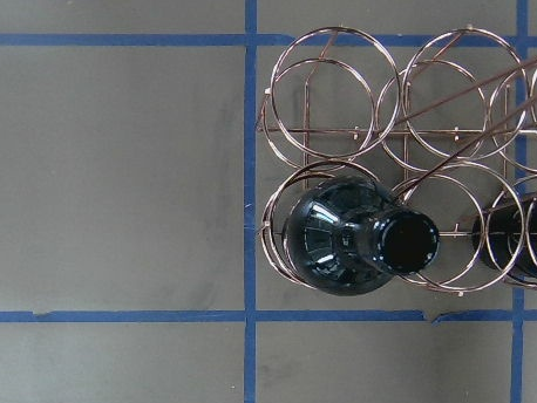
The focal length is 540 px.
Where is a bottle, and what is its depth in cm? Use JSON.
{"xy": [351, 238], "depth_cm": 27.7}
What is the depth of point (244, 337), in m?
0.48
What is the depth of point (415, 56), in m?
0.40
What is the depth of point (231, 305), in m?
0.48
